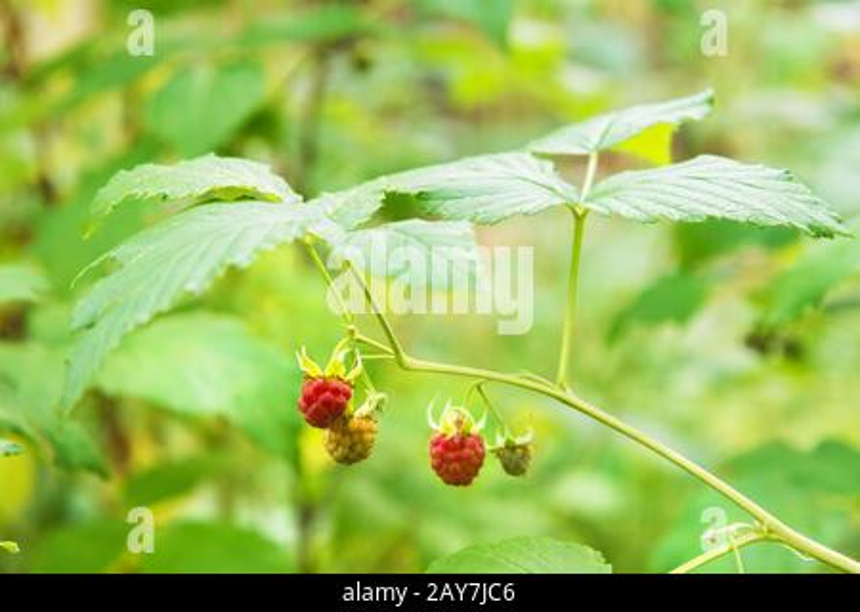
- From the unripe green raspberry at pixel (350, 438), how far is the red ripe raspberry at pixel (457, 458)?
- 3.0 centimeters
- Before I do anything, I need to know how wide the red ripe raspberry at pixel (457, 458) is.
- 1.5 centimeters
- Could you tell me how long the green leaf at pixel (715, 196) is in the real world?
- 6.7 centimeters
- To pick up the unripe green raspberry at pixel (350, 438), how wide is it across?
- 1.5 centimeters
